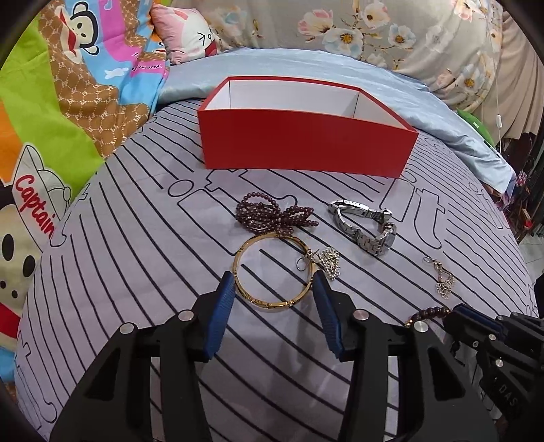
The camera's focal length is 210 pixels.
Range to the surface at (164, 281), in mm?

127 mm

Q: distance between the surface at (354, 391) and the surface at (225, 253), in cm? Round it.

12 cm

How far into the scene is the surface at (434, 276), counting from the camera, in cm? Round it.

14 cm

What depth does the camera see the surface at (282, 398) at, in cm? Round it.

8 cm

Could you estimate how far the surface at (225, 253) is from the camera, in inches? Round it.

6 in

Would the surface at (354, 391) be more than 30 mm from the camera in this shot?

yes

